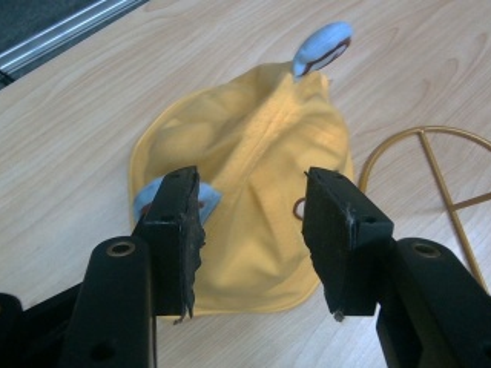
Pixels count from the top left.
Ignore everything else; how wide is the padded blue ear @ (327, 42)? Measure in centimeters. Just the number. 1.6
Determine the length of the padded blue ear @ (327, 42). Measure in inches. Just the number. 1.3
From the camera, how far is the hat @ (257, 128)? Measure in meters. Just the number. 0.163
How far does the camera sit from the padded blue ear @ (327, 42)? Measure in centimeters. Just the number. 16.7
